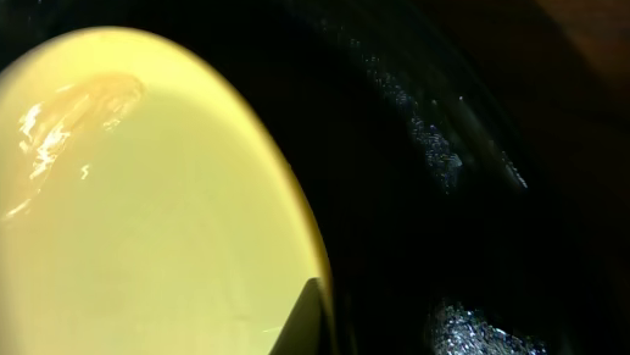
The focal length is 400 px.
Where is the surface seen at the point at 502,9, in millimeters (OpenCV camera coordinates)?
(40, -36, 82)

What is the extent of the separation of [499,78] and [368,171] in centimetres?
3.7

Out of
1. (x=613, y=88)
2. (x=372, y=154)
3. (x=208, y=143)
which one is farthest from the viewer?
(x=208, y=143)

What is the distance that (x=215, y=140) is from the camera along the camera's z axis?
0.407 ft

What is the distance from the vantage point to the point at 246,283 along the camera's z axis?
0.398ft

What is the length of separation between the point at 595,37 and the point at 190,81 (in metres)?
0.108

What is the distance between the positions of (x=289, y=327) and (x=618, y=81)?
0.078 metres

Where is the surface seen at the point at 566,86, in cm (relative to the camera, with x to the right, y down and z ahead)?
(5.1, -1.8, 7.7)

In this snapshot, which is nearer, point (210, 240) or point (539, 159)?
point (539, 159)

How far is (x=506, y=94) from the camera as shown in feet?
0.275

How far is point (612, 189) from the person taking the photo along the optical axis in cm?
7.6

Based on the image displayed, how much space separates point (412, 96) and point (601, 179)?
41 millimetres

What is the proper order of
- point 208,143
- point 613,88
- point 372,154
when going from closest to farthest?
point 613,88, point 372,154, point 208,143

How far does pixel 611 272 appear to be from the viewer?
0.255 feet

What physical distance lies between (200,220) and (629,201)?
11.2 centimetres

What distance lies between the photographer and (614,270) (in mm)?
77

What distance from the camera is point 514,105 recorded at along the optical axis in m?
0.083

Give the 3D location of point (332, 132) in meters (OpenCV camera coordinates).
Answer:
(0.005, -0.012, 0.105)

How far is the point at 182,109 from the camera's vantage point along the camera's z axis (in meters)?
0.129

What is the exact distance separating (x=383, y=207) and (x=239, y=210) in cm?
4.6

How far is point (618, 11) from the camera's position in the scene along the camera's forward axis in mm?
71

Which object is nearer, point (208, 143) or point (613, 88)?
point (613, 88)

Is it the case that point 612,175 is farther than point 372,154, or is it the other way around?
point 372,154
